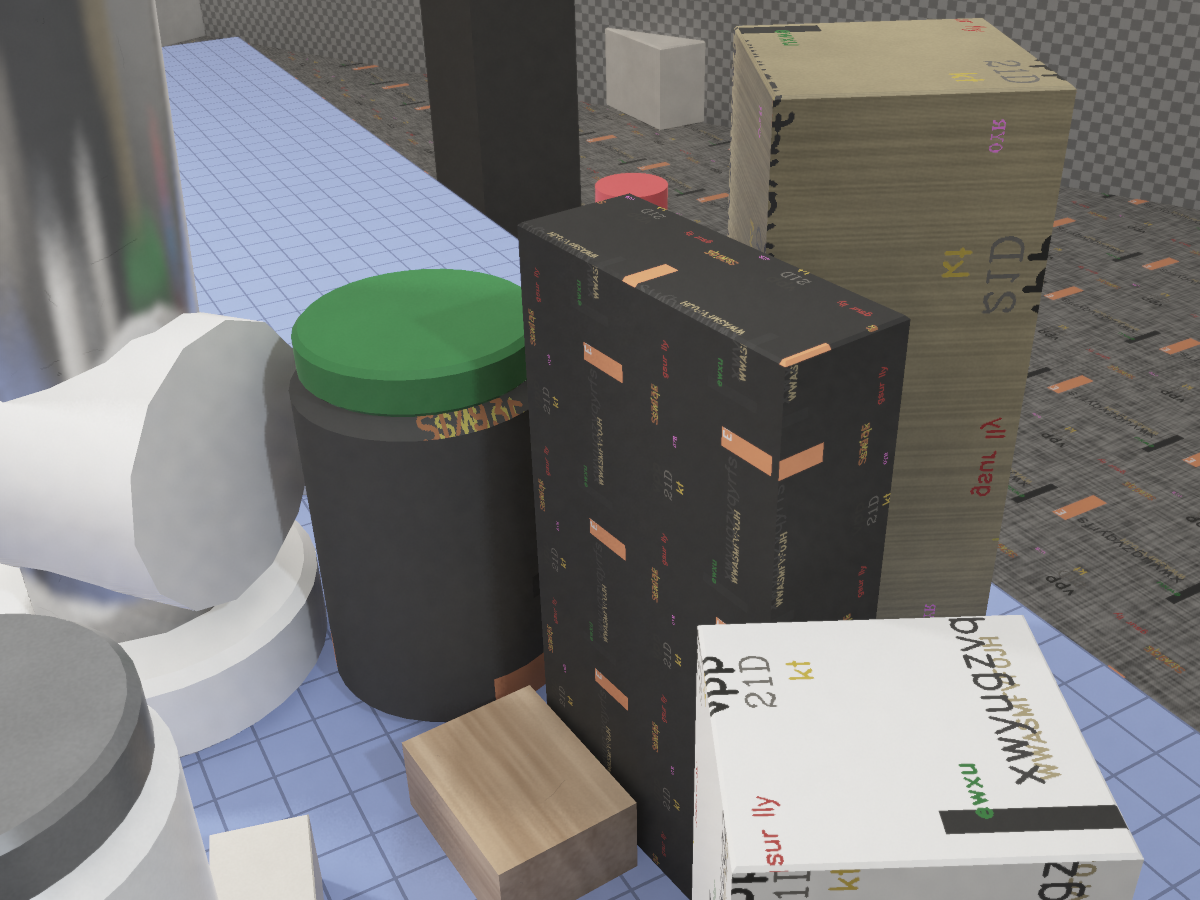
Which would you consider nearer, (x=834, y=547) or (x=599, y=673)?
(x=834, y=547)

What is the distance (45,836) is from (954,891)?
5.84 inches

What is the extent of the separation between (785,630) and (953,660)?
3.4 cm

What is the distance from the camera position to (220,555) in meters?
0.393

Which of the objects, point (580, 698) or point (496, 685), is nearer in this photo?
point (580, 698)

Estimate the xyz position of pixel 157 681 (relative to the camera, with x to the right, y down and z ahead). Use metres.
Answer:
(-0.139, 0.072, 0.390)

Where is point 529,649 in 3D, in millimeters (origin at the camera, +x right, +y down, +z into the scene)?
(-23, 66, 412)

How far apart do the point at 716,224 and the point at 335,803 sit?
2.396 metres

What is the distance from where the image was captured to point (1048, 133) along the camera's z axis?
0.972 feet

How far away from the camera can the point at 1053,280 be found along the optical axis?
7.846ft

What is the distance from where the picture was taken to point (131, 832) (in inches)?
8.27

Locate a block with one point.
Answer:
(521,802)

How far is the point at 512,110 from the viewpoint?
1.975 meters

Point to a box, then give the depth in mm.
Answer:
(691,472), 282 mm

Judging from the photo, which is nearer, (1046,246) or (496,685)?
(1046,246)

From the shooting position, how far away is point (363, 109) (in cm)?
351.0

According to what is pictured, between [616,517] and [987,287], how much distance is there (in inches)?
4.37

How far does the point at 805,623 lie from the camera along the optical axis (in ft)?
0.866

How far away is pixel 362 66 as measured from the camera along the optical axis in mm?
3925
